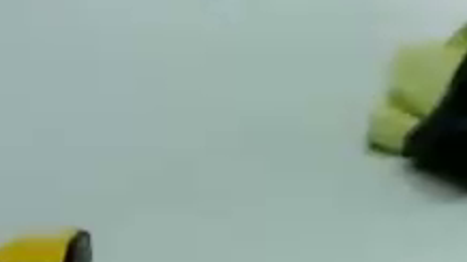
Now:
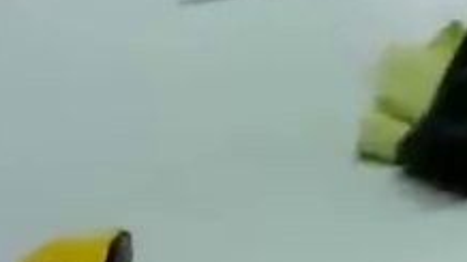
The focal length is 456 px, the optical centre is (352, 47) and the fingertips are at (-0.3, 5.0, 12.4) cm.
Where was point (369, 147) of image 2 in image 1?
[378, 138]
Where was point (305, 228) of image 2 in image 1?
[310, 214]
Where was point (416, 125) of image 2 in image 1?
[425, 120]
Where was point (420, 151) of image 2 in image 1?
[428, 145]
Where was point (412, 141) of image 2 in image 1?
[420, 134]
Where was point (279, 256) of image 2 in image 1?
[283, 240]
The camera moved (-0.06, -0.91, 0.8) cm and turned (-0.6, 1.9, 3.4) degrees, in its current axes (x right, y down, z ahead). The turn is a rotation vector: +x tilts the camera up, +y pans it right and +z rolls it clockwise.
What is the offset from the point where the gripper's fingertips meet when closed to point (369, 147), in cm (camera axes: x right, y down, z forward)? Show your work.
In image 1: (378, 138)
Lens distortion: small
Without the rotation = (378, 138) rotated by (0.6, -1.9, -3.4) degrees = (368, 132)
Shift in y = 132 - 147 = -15 px
Pixels from centre = 132 - 47 = 85 px
Depth = (focal length * move down - pixels from centre * move ahead) / shift = (456 * (-0.91) - 85 * 0.8) / (-15) = (-414.96 - 68) / (-15) = -482.96 / (-15) = 32.2 cm
Right of the camera = (x - centre x) * depth / focal length = (369 - 352) * 32.2 / 456 = 1.2 cm
Down from the camera = (y - centre y) * depth / focal length = (147 - 47) * 32.2 / 456 = 7.1 cm
From the fingertips = (right, down, depth) - fingertips = (1.2, 7.1, 32.2) - (-0.3, 5.0, 12.4) = (1.5, 2.1, 19.8) cm
Between the fingers? no
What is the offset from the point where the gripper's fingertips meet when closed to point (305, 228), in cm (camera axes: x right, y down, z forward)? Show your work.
In image 1: (310, 214)
Lens distortion: too large to triangulate
Estimated depth ≈ 26.8 cm
Right of the camera ≈ -3.0 cm
Down from the camera ≈ 11.3 cm
From the fingertips = (right, down, depth) - fingertips = (-3.0, 11.3, 26.8) - (-0.3, 5.0, 12.4) = (-2.7, 6.3, 14.4) cm
Between the fingers? no
